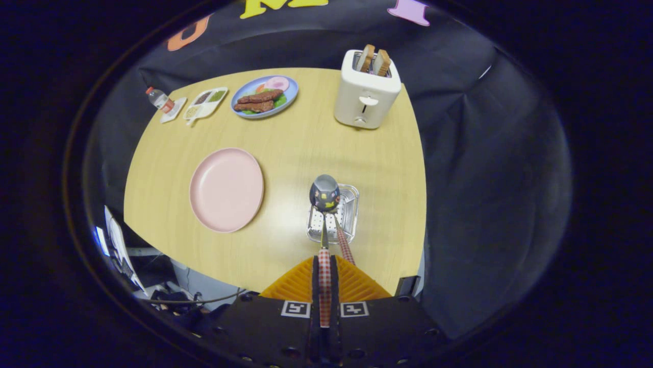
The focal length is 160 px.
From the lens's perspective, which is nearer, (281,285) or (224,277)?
(281,285)

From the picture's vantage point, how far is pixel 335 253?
31.4 cm

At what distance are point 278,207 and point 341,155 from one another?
0.639 feet

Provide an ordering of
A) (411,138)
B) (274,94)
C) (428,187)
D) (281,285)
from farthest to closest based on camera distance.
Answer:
(428,187) → (411,138) → (274,94) → (281,285)

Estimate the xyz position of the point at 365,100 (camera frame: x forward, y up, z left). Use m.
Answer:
(0.271, 0.193, -0.066)

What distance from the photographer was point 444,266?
2.587 feet

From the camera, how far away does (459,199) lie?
708mm

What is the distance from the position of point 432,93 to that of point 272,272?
977 millimetres

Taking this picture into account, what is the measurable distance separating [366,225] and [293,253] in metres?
0.169

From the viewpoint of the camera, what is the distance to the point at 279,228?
0.320 m

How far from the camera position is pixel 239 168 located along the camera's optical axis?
337mm

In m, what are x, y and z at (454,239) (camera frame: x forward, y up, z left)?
(0.740, -0.362, -0.757)

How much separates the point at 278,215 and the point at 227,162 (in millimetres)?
197

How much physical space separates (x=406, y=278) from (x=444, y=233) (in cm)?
78.8

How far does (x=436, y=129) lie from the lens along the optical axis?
0.748 m

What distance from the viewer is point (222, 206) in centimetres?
31.2

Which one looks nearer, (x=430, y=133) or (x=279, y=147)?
(x=279, y=147)

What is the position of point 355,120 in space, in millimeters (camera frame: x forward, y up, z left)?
(354, 181, -57)

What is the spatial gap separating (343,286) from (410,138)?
0.453m

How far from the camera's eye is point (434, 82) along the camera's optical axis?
0.463 m

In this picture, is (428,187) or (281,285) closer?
(281,285)

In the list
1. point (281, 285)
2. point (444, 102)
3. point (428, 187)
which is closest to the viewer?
point (281, 285)

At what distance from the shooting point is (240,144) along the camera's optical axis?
0.359 m
